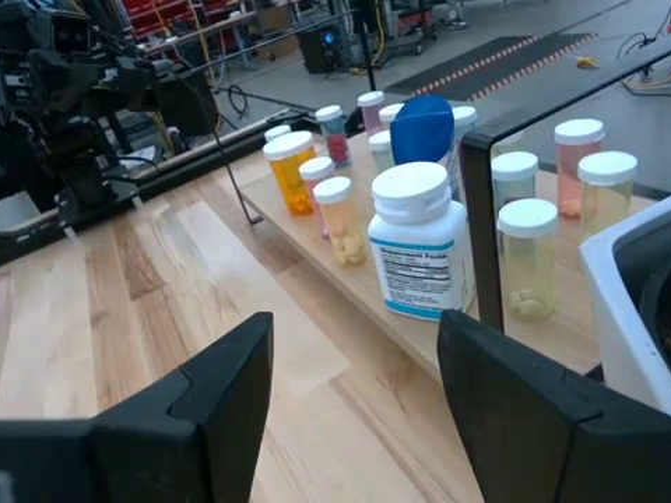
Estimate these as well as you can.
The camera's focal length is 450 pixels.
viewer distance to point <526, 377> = 2.8in
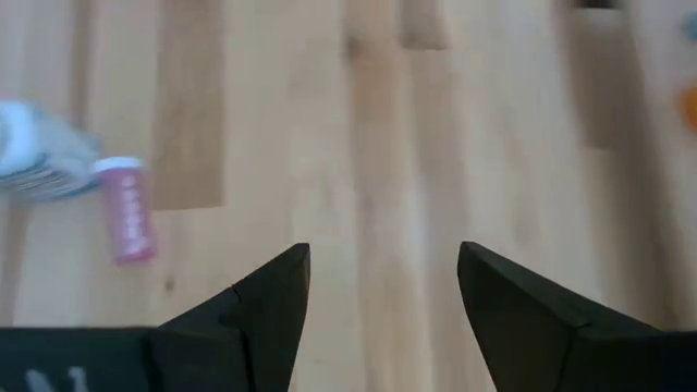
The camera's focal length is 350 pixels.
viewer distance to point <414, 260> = 9.5in
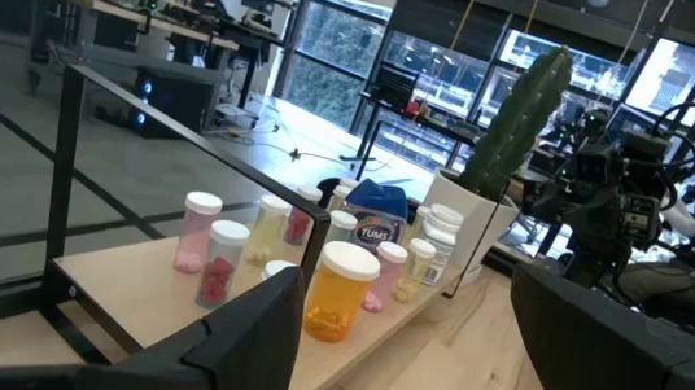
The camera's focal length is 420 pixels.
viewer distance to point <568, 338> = 3.1in
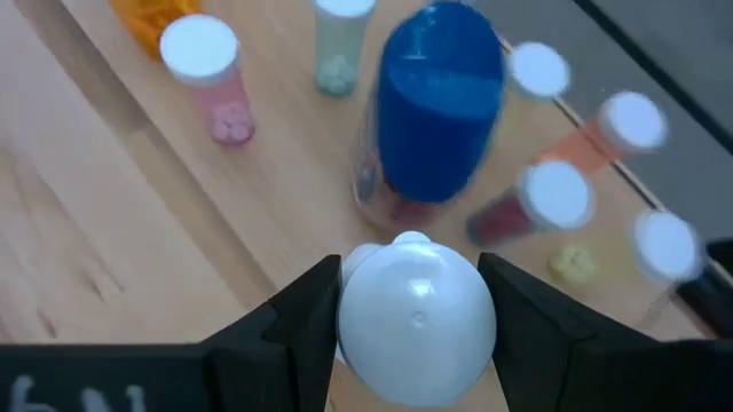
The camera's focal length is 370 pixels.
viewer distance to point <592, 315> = 2.7in
